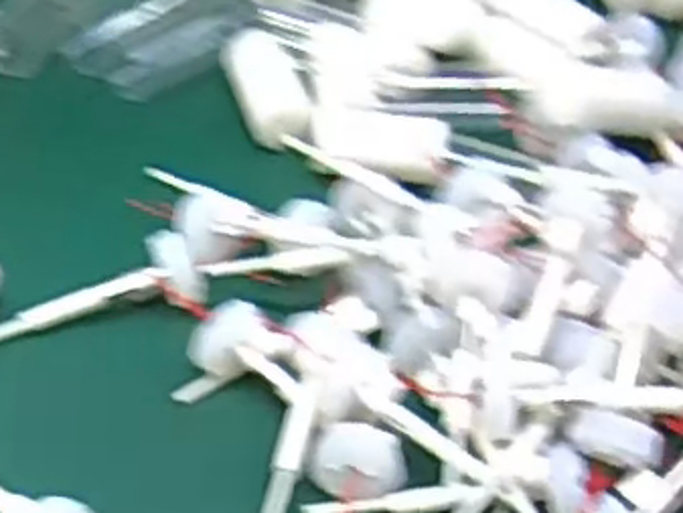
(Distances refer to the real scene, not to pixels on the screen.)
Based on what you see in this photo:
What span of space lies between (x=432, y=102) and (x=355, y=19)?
2.07 inches

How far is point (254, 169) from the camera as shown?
39.3cm

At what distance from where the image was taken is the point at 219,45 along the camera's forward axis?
1.388ft

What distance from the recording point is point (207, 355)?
1.042ft

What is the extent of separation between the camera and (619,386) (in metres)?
0.296

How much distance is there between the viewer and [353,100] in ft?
1.317

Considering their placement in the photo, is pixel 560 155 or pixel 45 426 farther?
pixel 560 155

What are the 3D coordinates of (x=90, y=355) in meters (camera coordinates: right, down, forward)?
(-0.069, 0.027, 0.328)

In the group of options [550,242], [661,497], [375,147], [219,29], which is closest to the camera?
[661,497]

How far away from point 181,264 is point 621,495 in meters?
0.133

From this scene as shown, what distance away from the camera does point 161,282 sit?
0.338 metres

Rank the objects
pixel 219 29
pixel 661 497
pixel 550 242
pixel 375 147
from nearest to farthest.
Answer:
pixel 661 497
pixel 550 242
pixel 375 147
pixel 219 29

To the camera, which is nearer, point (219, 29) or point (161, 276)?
point (161, 276)

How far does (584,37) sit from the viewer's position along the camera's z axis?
17.09 inches

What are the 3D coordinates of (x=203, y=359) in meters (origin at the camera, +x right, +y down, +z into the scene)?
(-0.037, 0.027, 0.318)

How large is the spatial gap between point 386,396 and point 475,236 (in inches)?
2.35

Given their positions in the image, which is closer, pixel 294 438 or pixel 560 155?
pixel 294 438

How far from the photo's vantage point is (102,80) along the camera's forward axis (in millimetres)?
416

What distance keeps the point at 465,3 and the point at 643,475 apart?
0.215m

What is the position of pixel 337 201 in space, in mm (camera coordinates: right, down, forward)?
(-1, -16, 359)

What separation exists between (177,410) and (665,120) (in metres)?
0.188

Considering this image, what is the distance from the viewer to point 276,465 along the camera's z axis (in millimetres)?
292

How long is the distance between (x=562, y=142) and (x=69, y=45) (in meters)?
0.172
